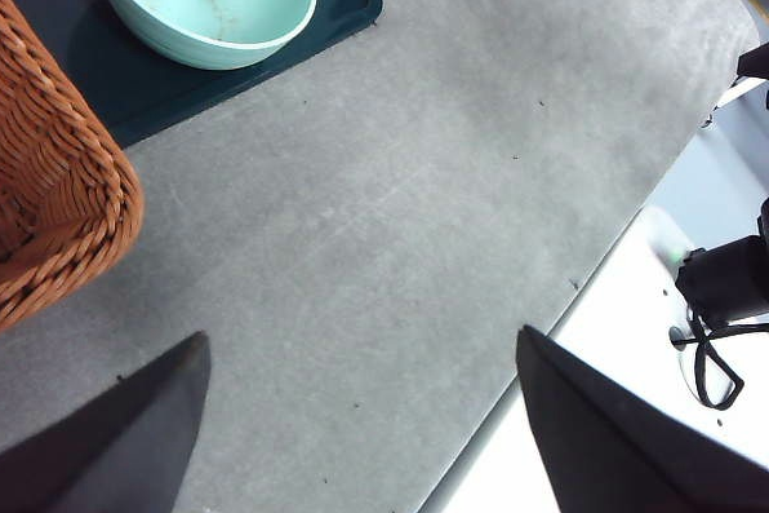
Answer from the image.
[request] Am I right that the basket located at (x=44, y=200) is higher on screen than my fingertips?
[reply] Yes.
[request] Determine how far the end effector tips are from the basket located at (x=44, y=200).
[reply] Something like 198 mm.
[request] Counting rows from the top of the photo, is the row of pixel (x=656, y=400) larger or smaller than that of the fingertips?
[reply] The row number is larger for pixel (x=656, y=400).
